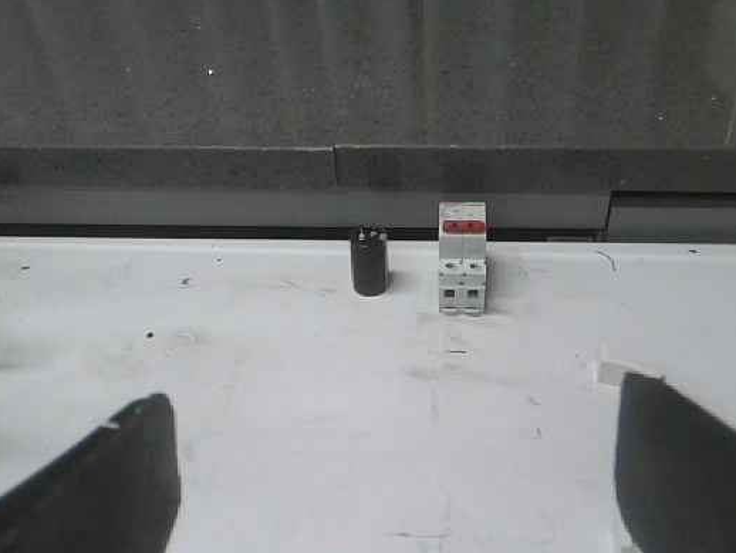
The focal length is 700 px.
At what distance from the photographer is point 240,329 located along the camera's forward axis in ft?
1.793

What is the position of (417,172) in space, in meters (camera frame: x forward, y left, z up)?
(0.570, -0.040, 0.085)

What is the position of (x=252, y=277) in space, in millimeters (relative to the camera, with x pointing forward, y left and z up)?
(595, 98, -1)

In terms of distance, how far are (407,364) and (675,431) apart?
415 millimetres

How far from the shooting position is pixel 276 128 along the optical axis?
59.2 centimetres

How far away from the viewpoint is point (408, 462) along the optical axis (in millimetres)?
442

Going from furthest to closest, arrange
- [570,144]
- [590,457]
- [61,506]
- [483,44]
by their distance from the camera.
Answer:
[483,44] → [570,144] → [590,457] → [61,506]

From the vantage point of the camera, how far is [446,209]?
53.7 centimetres

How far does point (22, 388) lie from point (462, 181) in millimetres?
364

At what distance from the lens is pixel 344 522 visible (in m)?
0.414

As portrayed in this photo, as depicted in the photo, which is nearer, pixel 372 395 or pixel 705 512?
pixel 705 512

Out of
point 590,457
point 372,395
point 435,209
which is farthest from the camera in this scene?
point 435,209

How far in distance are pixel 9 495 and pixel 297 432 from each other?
0.388 metres

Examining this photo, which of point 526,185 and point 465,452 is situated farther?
point 526,185

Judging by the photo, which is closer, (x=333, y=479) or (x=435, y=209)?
(x=333, y=479)

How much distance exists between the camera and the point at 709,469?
0.087 metres

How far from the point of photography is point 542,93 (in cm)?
61.3

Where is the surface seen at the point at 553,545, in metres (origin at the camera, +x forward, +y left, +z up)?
(0.393, -0.103, -0.148)

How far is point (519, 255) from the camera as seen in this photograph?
59.4 centimetres

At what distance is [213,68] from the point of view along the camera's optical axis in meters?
0.692

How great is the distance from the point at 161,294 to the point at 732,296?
17.90 inches

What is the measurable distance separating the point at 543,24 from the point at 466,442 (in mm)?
487

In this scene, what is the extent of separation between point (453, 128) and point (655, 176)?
16.4 centimetres
